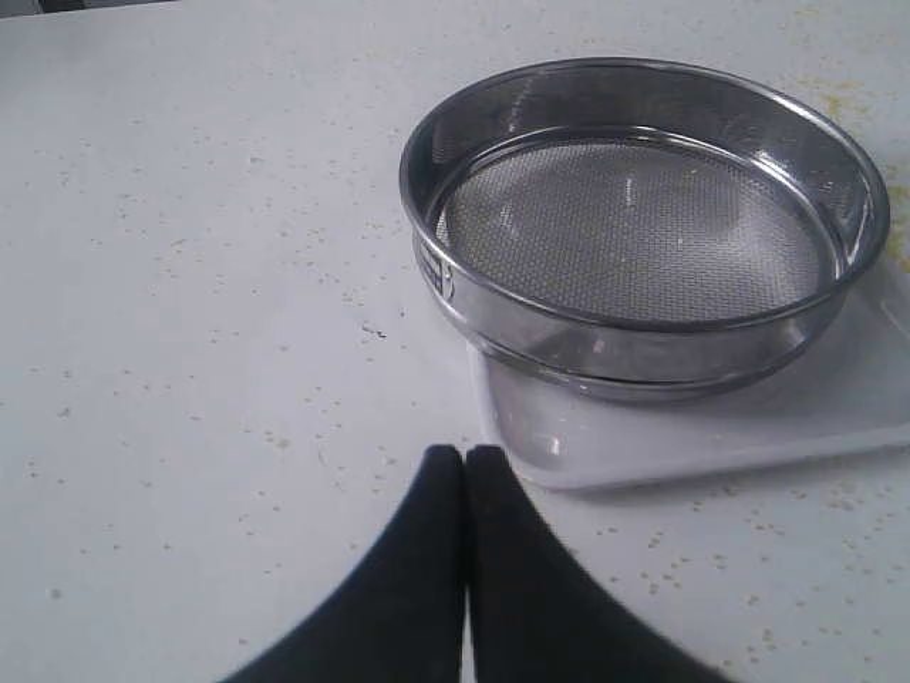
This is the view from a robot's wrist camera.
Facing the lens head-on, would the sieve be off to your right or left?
Left.

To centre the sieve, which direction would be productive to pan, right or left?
Right.

